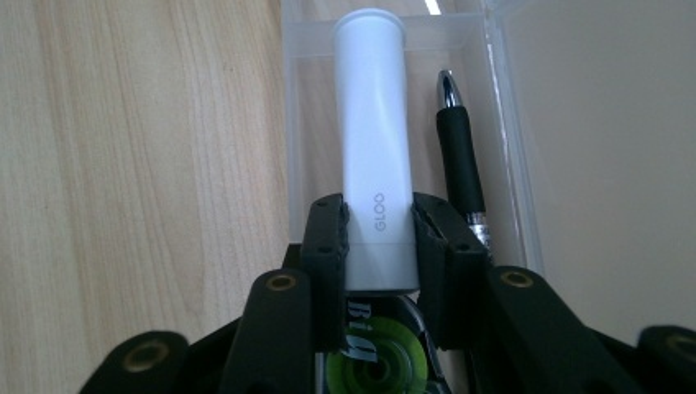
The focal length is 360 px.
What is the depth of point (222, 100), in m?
0.14
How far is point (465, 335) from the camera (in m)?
0.08
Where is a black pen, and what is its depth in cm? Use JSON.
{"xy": [458, 161], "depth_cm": 12.4}
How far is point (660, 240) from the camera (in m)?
0.13
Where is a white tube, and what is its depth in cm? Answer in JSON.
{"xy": [373, 148], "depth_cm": 9.9}
